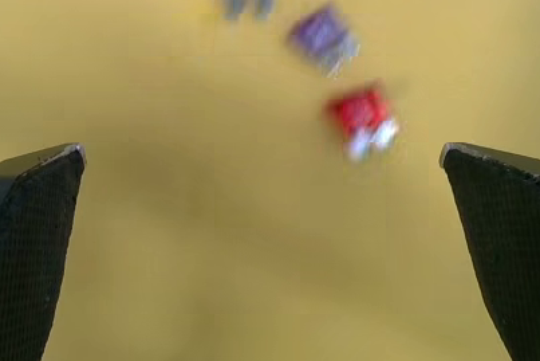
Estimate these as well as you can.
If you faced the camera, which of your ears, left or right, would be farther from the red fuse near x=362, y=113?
right

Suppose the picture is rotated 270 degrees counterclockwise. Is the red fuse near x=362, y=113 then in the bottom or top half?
bottom

